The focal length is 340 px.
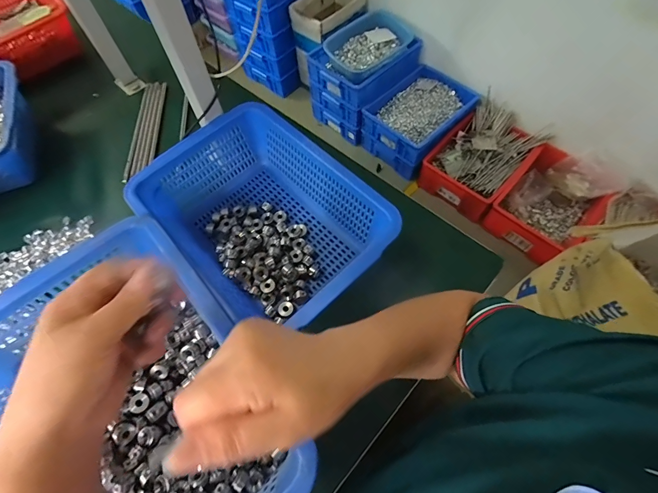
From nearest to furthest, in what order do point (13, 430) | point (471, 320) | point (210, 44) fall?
point (13, 430)
point (471, 320)
point (210, 44)

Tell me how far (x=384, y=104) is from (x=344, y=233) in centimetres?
129.4

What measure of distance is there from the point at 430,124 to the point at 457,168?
25.9 cm

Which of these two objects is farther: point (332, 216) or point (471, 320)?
point (332, 216)

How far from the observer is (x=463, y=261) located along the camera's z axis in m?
0.490

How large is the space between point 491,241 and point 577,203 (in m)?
0.392

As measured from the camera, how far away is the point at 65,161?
24.16 inches

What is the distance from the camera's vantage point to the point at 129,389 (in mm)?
387

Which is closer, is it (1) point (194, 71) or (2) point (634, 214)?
(1) point (194, 71)

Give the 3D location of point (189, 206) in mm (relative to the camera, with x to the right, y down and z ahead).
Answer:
(-214, -61, 517)

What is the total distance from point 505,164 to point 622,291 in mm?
854

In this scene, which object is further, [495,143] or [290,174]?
[495,143]

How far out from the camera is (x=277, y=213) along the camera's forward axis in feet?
1.684

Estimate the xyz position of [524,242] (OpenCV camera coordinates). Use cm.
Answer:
(75.0, -1.6, 130.2)

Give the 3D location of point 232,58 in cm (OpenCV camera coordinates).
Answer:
(-53.6, -104.1, 188.1)

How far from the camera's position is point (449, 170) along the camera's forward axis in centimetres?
143.2

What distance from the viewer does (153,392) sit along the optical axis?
38.7 cm

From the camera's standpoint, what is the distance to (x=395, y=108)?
1532 millimetres

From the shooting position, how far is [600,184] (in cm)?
127.3

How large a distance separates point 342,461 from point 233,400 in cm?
34.8

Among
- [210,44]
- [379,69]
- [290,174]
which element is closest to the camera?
[290,174]

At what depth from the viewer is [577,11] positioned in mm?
321

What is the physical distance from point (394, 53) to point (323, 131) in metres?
0.479
